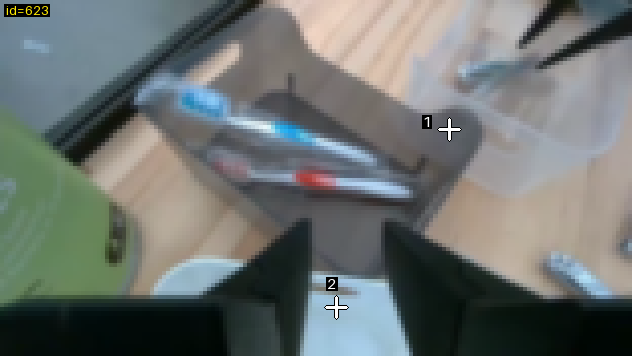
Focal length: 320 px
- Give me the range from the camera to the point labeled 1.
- 221 millimeters
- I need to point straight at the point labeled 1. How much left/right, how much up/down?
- 80 millimeters to the right, 14 millimeters up
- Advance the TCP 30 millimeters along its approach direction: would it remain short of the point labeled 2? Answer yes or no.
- Yes
